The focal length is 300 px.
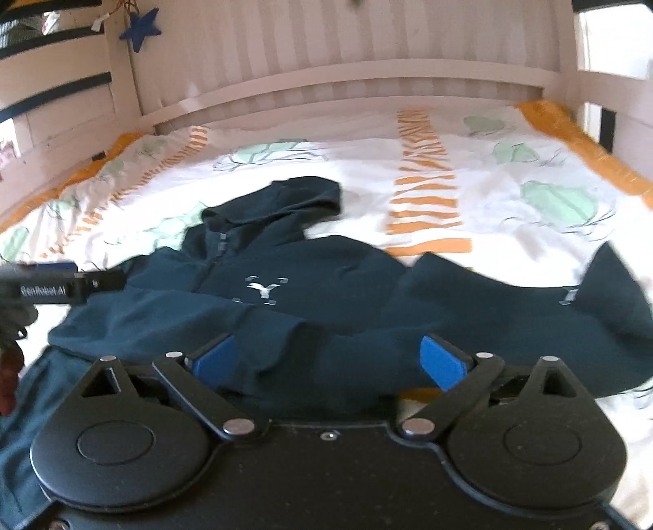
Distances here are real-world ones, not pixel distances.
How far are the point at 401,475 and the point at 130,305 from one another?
359mm

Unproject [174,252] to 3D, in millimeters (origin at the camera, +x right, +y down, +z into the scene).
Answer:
(-220, -20, 390)

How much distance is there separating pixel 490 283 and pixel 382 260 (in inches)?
4.24

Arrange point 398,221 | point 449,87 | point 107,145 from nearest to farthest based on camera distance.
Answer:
point 398,221, point 449,87, point 107,145

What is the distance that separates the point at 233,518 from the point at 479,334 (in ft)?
0.660

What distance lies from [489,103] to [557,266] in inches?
33.81

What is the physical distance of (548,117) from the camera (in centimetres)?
63.7

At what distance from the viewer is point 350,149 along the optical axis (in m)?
0.658

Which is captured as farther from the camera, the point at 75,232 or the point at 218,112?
the point at 218,112

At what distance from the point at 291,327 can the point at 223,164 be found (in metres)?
0.688

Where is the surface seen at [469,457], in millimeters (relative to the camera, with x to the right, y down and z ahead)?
(26, 35, 44)

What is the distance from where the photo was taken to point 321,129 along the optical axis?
849 mm

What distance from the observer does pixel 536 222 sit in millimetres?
324

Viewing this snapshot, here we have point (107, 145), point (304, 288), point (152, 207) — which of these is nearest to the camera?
point (304, 288)

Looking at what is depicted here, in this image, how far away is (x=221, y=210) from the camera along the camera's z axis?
0.458 meters

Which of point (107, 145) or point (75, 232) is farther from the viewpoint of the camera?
point (107, 145)

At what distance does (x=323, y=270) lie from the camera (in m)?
0.305

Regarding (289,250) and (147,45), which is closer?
(289,250)

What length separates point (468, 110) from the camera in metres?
0.814

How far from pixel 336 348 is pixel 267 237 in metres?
0.195

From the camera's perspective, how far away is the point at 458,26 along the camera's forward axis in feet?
2.353

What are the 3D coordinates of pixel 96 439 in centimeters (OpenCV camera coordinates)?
(-4.8, 3.6, 4.1)

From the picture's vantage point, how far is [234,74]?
3.285 feet
